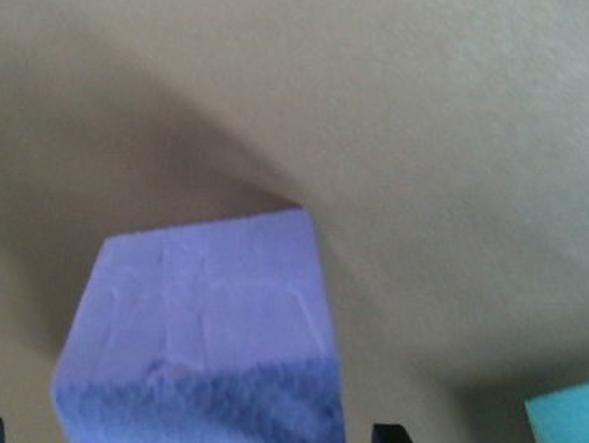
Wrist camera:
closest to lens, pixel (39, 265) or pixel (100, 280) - pixel (100, 280)
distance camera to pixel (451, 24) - 15.3 cm
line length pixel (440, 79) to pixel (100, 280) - 9.9 cm
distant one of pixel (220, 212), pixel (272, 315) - pixel (220, 212)
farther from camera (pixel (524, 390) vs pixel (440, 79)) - pixel (524, 390)
